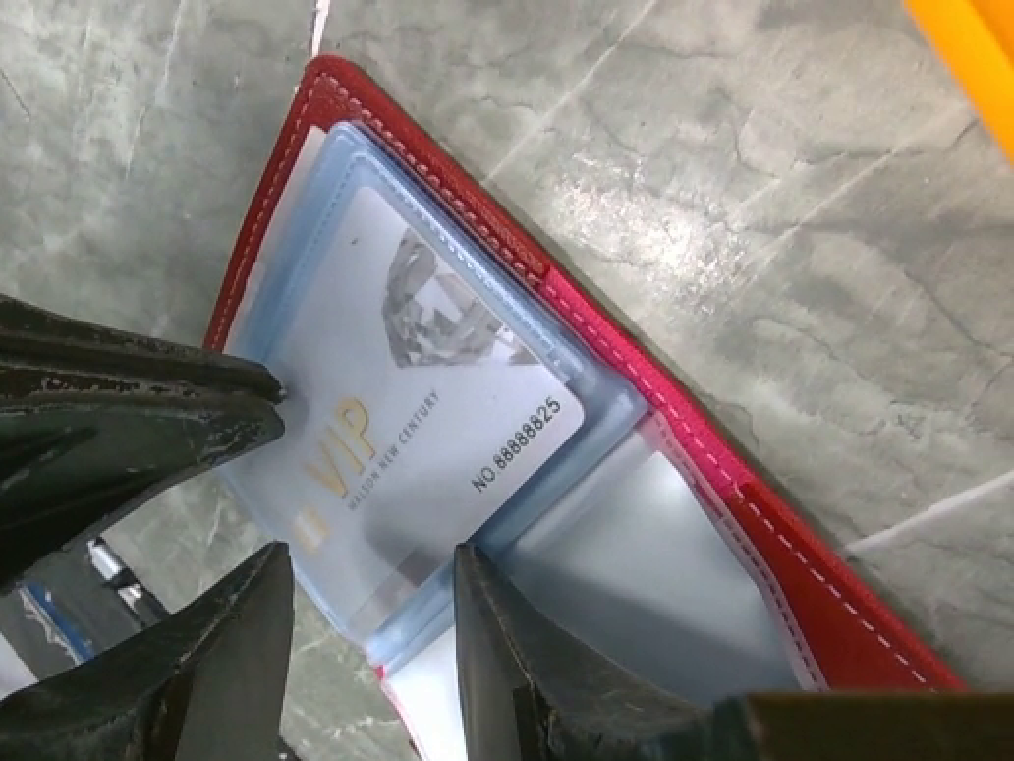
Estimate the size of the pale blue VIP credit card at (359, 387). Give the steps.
True span ≈ 7.1 cm
Endpoints: (258, 292), (515, 535)
Apparent span = √((515 − 258)² + (535 − 292)²) = 354 px
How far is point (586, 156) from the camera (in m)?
0.12
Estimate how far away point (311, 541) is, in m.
0.17
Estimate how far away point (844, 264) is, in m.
0.10
